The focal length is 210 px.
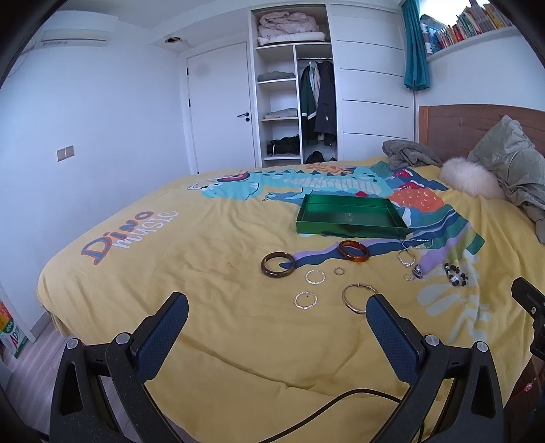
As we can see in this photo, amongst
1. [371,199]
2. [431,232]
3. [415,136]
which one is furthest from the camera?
[415,136]

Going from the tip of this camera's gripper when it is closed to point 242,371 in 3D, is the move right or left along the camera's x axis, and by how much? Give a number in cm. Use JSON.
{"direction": "left", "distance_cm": 4.8}

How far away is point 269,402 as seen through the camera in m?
0.20

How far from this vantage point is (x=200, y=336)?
0.957 ft

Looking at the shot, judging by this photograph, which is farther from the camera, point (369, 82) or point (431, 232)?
point (369, 82)

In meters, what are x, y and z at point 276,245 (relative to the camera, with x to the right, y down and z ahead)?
(-0.001, 0.033, 0.512)

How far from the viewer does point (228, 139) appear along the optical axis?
2358 mm

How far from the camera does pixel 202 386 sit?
21.4 centimetres

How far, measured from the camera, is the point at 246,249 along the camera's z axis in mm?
502

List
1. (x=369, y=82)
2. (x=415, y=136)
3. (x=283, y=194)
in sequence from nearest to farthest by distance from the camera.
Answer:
(x=283, y=194)
(x=369, y=82)
(x=415, y=136)

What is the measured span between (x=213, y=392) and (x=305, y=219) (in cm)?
50.8

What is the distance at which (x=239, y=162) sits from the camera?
2481mm

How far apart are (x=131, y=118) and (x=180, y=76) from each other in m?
1.07

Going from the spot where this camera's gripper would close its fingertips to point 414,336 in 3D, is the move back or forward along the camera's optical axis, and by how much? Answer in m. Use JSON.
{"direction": "back", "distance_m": 0.065}

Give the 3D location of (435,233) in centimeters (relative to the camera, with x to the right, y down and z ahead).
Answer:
(44.4, 0.3, 46.5)

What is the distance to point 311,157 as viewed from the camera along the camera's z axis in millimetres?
1973

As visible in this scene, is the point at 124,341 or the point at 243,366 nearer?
the point at 124,341

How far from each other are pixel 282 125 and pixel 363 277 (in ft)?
7.04

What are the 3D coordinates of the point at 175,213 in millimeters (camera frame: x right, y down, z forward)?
(-394, -74, 749)

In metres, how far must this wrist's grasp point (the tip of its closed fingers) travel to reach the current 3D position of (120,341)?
0.10

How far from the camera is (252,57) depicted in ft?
4.54

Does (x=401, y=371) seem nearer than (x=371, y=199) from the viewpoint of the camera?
Yes

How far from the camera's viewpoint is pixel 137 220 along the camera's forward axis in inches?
28.13

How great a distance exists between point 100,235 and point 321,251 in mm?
823

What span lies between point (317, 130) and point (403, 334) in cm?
186.5

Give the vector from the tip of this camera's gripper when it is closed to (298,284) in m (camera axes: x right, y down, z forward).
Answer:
(0.042, 0.064, 0.262)

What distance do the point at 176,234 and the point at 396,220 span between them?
665 mm
